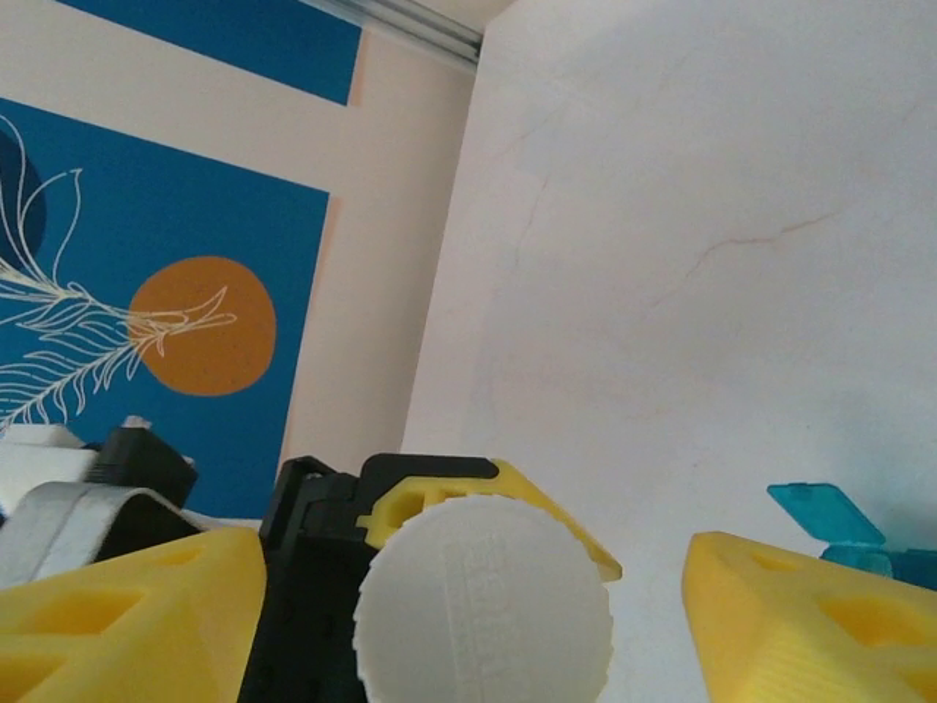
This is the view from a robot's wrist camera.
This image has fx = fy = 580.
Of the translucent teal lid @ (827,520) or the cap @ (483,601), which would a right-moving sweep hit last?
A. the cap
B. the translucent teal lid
B
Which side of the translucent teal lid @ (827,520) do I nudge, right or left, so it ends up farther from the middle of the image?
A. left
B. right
A
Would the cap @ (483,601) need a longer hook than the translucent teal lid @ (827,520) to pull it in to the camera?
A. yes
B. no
B
